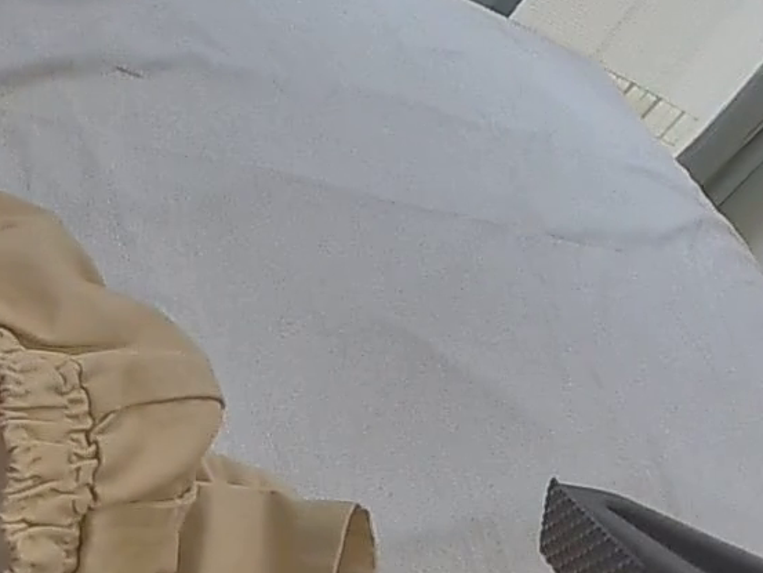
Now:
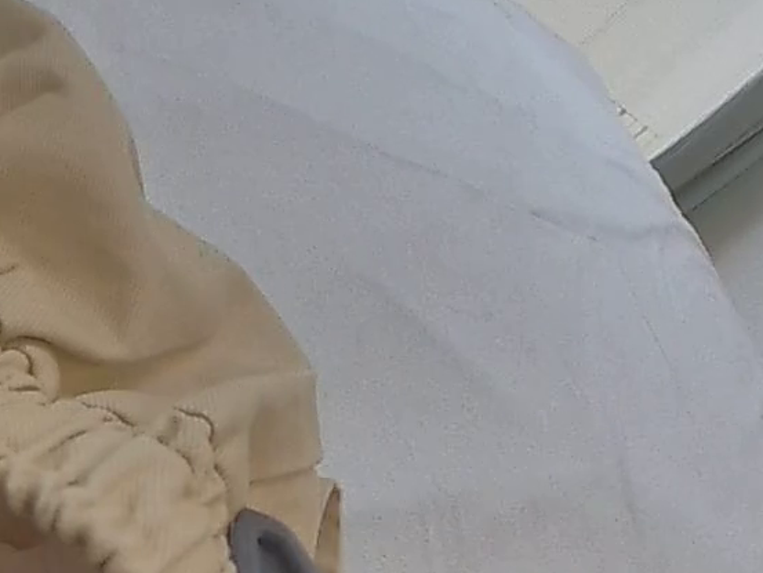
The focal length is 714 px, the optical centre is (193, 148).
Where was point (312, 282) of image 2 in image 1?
[341, 338]
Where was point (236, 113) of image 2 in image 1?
[257, 193]
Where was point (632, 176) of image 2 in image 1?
[656, 177]
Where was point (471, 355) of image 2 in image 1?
[498, 383]
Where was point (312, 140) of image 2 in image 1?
[330, 205]
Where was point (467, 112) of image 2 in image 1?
[479, 148]
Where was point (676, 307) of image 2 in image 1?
[711, 302]
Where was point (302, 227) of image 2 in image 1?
[328, 288]
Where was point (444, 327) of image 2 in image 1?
[470, 361]
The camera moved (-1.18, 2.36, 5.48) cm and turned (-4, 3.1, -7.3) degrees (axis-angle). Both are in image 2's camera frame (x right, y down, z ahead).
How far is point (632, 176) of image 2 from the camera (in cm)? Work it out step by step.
Match in image 1: (656, 177)
Lens distortion: too large to triangulate
Depth by eye: about 110.7 cm
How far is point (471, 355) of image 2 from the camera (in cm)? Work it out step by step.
Match in image 1: (498, 383)
Lens distortion: too large to triangulate
Depth by eye: about 45.2 cm
